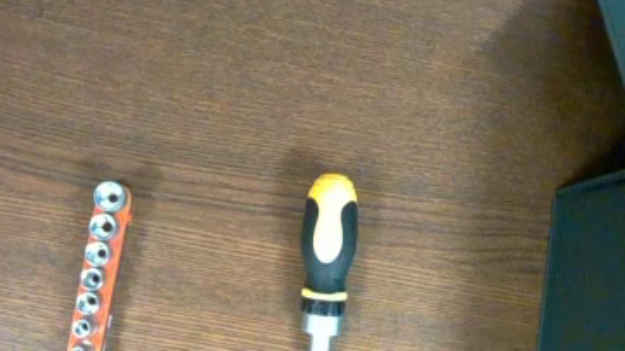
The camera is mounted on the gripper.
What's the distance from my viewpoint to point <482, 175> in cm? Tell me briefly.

33.4cm.

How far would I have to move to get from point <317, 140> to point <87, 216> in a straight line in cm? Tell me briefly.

That's roughly 13.6cm.

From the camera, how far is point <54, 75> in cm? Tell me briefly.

It's roughly 32.2cm from the lens.

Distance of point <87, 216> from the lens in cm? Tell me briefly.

Maybe 31.0cm.

